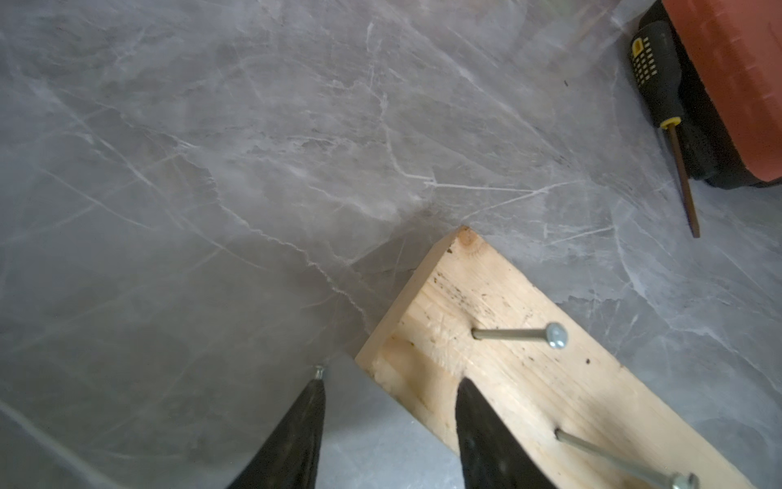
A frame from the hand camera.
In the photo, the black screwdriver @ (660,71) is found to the right of the gripper.
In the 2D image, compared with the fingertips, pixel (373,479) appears lower.
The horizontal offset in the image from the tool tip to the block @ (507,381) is 0.051 m right.
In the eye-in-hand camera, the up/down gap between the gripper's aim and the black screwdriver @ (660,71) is 0.104 m up.
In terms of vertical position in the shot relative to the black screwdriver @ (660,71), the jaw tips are further down.
